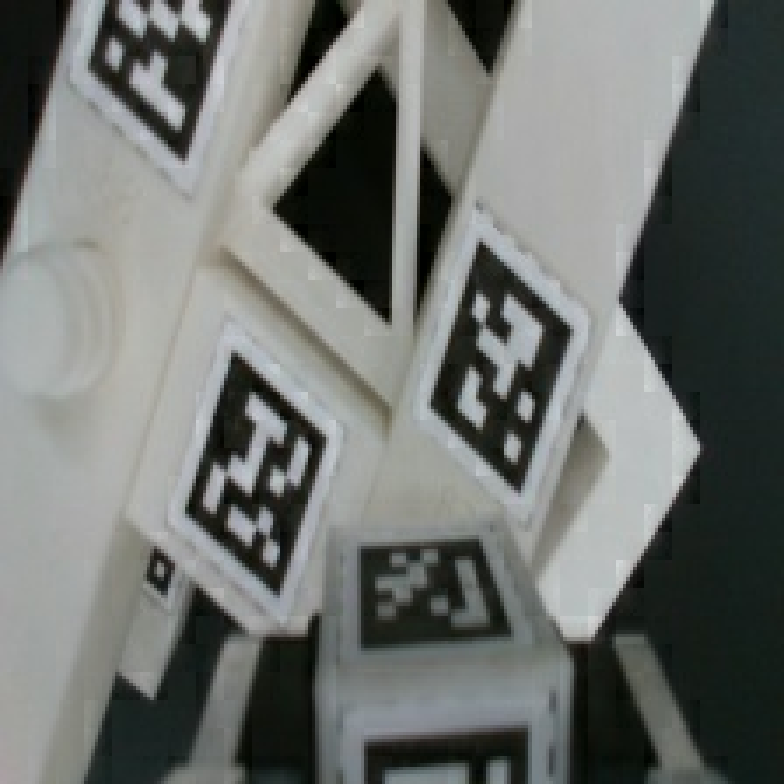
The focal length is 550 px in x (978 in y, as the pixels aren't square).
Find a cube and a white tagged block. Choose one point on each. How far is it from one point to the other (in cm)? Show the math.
Cube: pixel (411, 680), depth ≈ 6.4 cm
White tagged block: pixel (257, 446), depth ≈ 10.8 cm
Difference across the image ≈ 3.2 cm
Depth difference = 10.8 - 6.4 = 4.4 cm
Straight-line distance = sqrt(difference across the image^2 + depth difference^2) = sqrt(3.2^2 + 4.4^2) = 5.4 cm
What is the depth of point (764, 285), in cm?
19.4
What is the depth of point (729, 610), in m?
0.206
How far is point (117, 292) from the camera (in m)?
0.105
